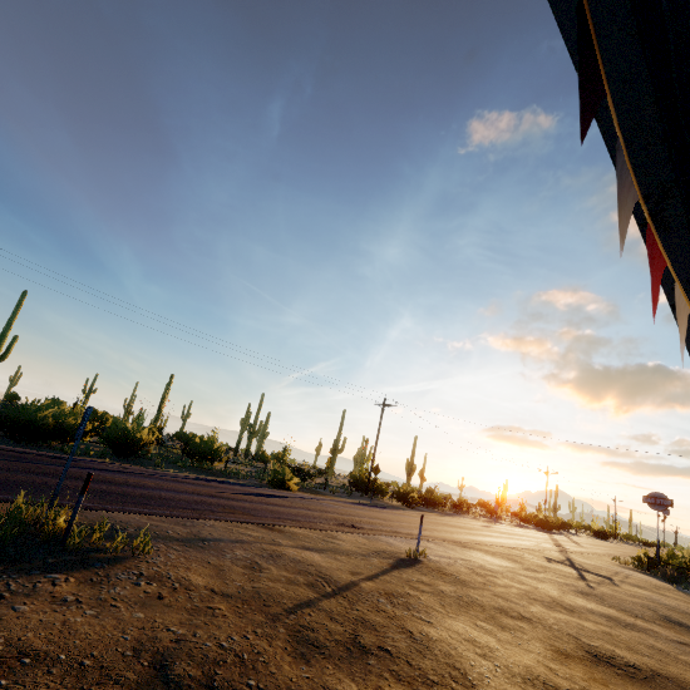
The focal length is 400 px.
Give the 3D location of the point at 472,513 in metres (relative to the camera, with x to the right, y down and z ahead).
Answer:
(13.00, 17.51, 41.51)

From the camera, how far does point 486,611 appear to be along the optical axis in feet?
24.2

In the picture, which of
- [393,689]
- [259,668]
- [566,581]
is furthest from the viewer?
[566,581]

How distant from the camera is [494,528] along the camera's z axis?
2980cm

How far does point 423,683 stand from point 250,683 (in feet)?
6.41

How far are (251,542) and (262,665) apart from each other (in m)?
4.28

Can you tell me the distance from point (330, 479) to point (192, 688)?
143ft

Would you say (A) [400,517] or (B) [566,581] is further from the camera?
(A) [400,517]

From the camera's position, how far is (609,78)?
191 cm

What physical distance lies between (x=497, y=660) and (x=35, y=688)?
17.0 feet

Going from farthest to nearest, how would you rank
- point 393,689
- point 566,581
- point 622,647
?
1. point 566,581
2. point 622,647
3. point 393,689

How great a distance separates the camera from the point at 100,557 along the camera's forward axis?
5.07 meters

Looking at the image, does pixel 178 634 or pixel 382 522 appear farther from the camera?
pixel 382 522

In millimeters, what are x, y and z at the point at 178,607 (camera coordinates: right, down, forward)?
(-1861, 2943, 4381)

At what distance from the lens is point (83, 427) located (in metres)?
5.94

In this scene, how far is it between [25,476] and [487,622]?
32.2ft

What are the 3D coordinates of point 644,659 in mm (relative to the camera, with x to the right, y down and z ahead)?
(5226, 5532, 7127)

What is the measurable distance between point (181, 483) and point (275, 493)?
17.0ft

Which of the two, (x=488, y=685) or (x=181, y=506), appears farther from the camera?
(x=181, y=506)

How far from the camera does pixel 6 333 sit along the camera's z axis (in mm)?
33217

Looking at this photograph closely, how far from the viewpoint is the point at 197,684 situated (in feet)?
10.4

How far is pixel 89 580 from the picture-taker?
4.43 meters

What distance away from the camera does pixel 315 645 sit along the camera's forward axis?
14.2 ft
